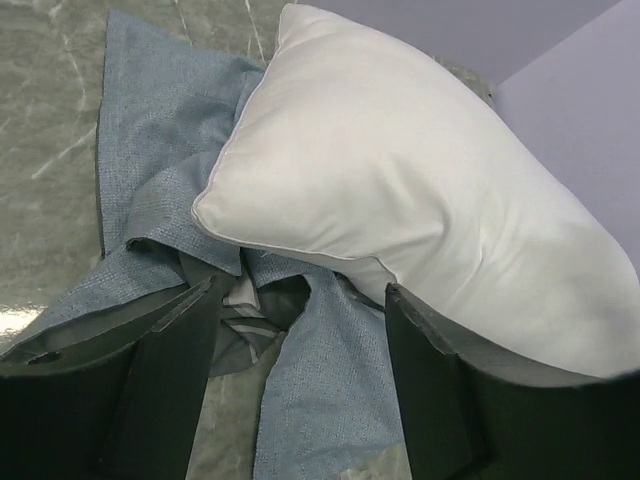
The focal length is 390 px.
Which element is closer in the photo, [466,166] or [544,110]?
[466,166]

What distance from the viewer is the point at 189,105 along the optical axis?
16.11 inches

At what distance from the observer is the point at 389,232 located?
30.4cm

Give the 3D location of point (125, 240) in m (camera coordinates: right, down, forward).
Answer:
(-0.156, -0.002, 0.315)

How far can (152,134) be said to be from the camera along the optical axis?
38.4 centimetres

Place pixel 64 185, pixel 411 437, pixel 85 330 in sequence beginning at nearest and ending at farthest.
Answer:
1. pixel 411 437
2. pixel 85 330
3. pixel 64 185

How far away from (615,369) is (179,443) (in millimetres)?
442

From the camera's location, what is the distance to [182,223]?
0.30 meters

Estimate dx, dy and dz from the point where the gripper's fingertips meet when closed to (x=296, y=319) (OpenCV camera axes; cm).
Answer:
(-1.5, 5.5, 22.1)

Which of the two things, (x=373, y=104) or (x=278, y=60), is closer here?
(x=373, y=104)

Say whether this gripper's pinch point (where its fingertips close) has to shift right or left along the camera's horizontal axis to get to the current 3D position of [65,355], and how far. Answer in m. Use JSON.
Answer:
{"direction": "left", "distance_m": 0.044}

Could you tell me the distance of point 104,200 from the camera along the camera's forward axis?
351mm

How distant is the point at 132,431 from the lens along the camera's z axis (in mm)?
80

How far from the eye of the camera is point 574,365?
377mm

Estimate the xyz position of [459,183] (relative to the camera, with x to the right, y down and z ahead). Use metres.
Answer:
(0.112, -0.047, 0.310)

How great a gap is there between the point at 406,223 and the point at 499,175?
0.12 metres

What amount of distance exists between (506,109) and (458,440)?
0.96 m

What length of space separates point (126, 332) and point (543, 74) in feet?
3.15

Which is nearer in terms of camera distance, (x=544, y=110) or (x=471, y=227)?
(x=471, y=227)

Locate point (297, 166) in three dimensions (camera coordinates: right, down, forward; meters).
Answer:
(-0.015, -0.053, 0.272)

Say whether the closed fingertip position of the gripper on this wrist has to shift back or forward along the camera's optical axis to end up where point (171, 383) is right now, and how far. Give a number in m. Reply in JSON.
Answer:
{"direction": "back", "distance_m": 0.049}

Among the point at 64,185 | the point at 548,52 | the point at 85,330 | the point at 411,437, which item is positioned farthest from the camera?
the point at 548,52

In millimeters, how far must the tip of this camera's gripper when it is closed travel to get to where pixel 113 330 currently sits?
70

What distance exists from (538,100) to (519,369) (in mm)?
922

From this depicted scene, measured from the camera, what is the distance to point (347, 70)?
31.8 cm

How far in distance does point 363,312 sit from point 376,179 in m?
0.17

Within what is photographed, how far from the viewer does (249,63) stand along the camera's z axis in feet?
1.51
